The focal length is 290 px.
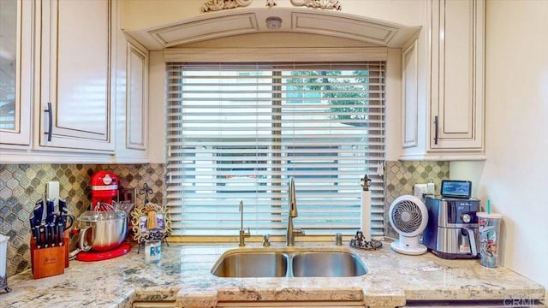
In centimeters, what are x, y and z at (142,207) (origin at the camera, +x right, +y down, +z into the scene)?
(-83, 34, 180)

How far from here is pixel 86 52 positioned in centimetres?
125

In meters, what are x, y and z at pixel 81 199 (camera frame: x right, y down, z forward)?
(-1.10, 0.26, 1.64)

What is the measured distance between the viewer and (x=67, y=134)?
111 centimetres

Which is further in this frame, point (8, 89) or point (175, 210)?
point (175, 210)

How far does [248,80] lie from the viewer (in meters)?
1.89

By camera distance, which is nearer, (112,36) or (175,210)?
(112,36)

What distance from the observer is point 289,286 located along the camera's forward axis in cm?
118

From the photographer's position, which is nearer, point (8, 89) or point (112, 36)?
point (8, 89)

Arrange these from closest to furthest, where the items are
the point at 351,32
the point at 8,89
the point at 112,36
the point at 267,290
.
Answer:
1. the point at 8,89
2. the point at 267,290
3. the point at 112,36
4. the point at 351,32

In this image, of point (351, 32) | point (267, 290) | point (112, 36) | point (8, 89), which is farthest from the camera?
point (351, 32)

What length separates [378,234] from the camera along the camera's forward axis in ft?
6.13

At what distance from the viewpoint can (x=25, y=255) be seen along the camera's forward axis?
1.30 metres

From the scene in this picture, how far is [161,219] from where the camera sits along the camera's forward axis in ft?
5.46

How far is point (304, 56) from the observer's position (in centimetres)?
184

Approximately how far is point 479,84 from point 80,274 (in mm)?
2146

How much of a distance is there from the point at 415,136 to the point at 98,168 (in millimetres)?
1923

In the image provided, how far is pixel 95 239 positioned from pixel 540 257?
205cm

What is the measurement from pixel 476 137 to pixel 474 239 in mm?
528

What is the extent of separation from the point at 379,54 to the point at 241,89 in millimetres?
916

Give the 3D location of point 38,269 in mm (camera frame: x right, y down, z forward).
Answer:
(-1004, 496, 1221)

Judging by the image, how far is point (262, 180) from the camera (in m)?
1.86

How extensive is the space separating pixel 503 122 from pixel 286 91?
1.16m
